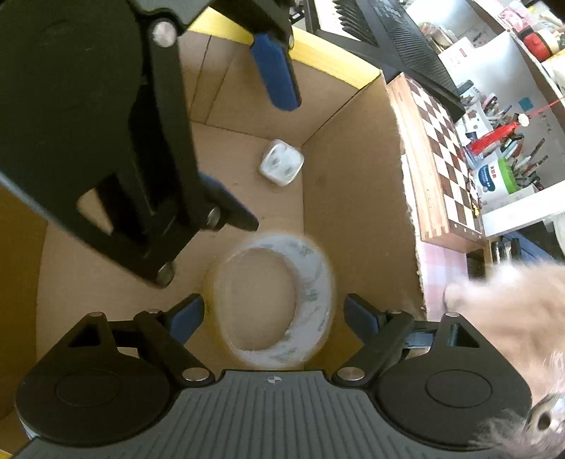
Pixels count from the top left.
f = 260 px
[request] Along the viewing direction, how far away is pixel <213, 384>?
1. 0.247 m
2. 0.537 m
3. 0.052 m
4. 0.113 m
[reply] 3. 0.052 m
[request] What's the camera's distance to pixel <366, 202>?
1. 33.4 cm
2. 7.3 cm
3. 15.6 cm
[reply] 3. 15.6 cm
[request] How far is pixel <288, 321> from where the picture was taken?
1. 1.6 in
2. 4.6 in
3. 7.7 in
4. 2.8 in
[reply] 3. 7.7 in
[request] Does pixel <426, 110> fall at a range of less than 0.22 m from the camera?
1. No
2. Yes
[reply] 1. No
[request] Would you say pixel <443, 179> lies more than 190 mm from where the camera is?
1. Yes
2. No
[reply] 1. Yes
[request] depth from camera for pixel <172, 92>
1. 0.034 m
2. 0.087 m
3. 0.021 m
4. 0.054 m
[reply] 4. 0.054 m
